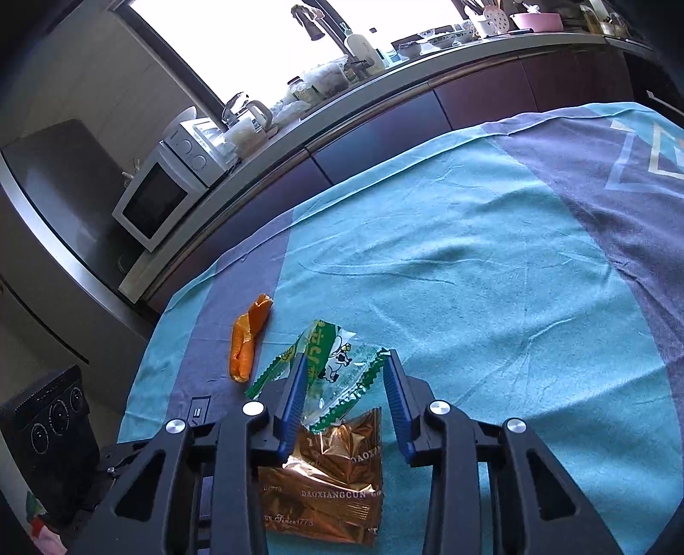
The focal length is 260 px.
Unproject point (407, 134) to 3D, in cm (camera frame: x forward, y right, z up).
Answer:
(53.7, 15.3, 39.0)

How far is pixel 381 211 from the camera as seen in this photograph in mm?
236

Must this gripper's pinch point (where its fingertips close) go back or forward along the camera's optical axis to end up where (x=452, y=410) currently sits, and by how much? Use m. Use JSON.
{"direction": "back", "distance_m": 0.056}

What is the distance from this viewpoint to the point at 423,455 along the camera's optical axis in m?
0.062

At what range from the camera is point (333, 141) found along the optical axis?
1.742ft

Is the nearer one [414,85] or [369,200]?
[369,200]

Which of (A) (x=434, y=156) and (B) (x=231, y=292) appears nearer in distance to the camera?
(A) (x=434, y=156)

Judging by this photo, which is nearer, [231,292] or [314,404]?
[314,404]

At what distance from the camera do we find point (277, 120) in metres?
0.859

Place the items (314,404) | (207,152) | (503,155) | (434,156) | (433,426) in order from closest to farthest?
1. (433,426)
2. (314,404)
3. (503,155)
4. (434,156)
5. (207,152)

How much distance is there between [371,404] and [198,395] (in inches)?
7.68

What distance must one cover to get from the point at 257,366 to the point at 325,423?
0.112m

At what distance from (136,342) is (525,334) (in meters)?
1.032

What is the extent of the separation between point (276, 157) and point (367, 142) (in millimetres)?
216

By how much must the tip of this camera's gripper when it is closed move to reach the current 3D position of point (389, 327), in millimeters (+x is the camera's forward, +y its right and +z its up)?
(26, 26, 17)

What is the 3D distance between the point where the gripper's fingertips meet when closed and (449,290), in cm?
7.4

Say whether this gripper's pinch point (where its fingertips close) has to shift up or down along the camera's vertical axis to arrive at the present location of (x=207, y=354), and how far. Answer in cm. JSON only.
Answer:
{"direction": "down", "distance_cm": 3.0}

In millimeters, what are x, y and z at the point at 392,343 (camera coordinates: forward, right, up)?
(147, 27, -28)

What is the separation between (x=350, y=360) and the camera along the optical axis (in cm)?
12.5

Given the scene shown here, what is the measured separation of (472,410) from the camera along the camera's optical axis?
0.097m

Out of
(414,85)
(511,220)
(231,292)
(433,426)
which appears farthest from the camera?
(414,85)

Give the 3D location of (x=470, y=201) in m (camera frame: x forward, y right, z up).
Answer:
(0.177, 0.098, 0.073)

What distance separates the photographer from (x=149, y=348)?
1.367ft

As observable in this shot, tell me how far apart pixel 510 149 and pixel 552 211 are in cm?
10.1

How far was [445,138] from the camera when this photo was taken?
0.798 feet

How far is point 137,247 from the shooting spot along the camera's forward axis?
0.803m

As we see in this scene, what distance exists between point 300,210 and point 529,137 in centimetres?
28.6
